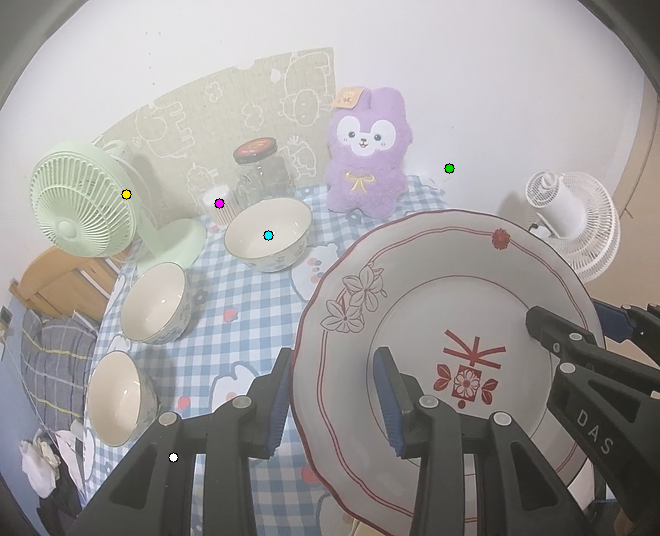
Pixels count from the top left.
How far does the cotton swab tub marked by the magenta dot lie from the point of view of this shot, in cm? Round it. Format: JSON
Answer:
{"estimate_cm": 40}
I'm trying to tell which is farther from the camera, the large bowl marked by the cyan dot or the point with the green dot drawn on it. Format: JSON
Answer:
{"estimate": "point with the green dot drawn on it"}
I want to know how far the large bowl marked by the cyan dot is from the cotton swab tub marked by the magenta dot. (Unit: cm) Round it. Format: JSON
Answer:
{"estimate_cm": 12}
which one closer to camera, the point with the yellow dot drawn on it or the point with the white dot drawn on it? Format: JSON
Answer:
{"estimate": "point with the white dot drawn on it"}
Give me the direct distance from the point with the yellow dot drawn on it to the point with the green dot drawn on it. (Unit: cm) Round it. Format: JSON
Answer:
{"estimate_cm": 59}
